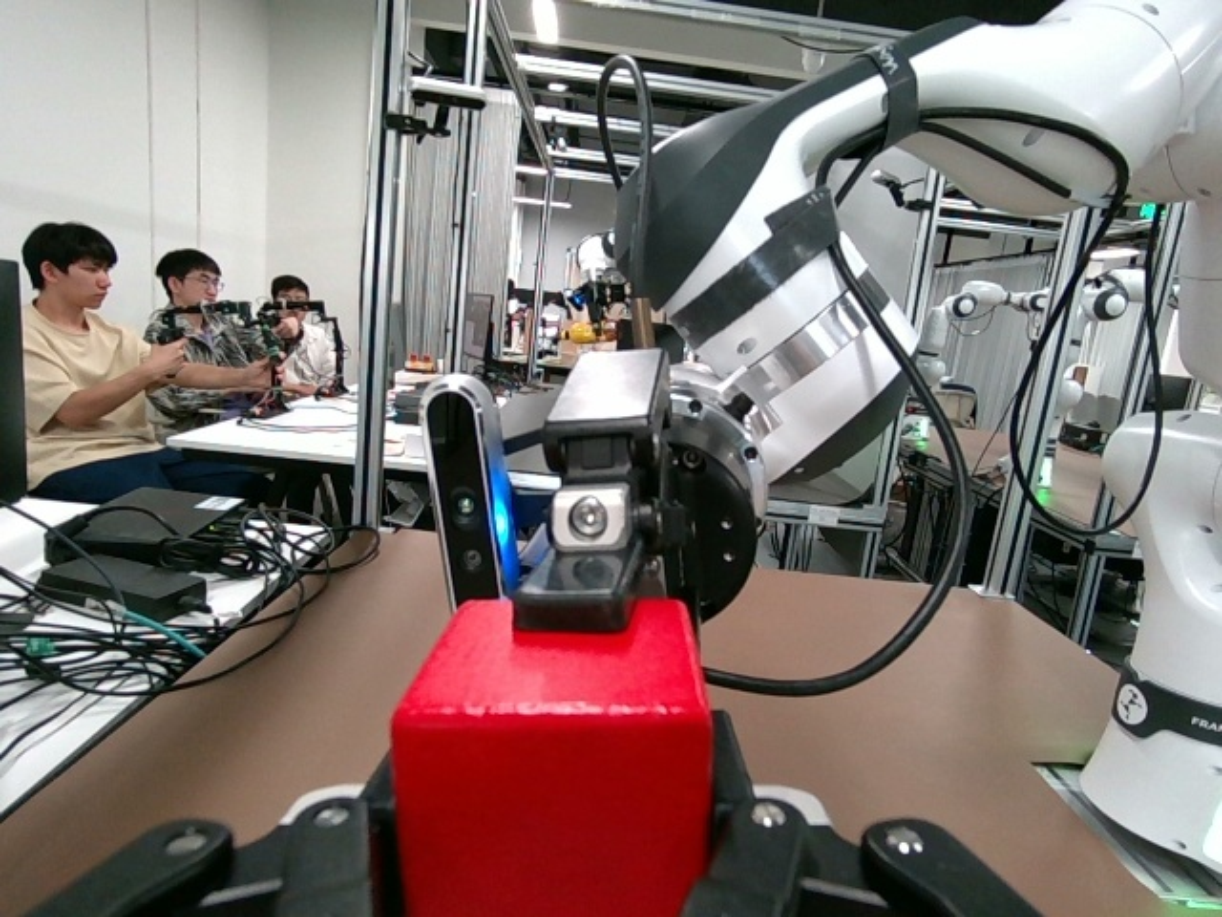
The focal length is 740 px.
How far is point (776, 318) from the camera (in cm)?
35.3
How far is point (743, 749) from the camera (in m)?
0.80
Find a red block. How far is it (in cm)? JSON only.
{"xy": [554, 753], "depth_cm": 10.9}
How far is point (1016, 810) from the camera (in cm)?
73.1
